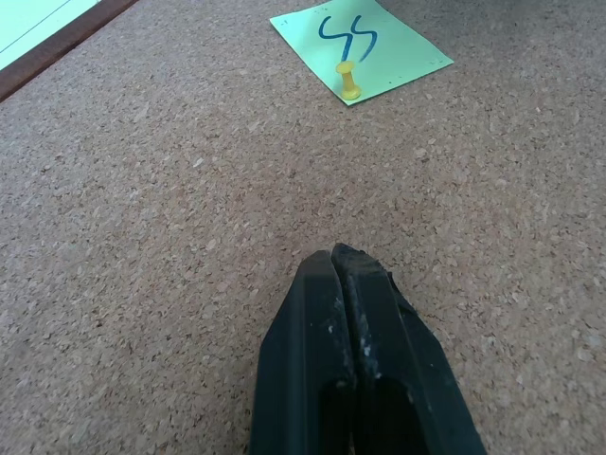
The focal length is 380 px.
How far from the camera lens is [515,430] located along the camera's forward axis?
0.260 feet

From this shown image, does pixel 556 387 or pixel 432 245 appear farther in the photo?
pixel 432 245

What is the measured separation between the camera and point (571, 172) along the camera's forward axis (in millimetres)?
115

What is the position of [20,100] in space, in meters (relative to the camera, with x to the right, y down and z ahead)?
(-0.127, -0.059, 0.166)

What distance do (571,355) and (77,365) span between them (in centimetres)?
12.3

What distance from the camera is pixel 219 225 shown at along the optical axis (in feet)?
0.384

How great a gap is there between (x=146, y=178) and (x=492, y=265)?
0.115m

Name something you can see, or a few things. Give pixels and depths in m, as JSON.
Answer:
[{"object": "yellow pushpin", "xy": [349, 80], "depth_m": 0.137}, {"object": "green note", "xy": [361, 47], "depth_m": 0.162}]

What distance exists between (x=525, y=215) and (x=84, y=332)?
130 mm

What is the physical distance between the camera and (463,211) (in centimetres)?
11.1

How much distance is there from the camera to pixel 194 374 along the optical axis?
93 millimetres

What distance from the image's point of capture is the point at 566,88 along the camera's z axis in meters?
0.136

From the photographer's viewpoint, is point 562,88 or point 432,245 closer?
point 432,245

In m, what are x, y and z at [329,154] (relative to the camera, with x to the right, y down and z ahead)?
(0.010, -0.026, 0.129)

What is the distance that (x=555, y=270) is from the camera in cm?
9.8

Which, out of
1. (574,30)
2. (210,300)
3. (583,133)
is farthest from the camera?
(574,30)

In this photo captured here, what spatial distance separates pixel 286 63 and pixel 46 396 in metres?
0.145

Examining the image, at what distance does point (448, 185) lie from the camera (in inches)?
4.61
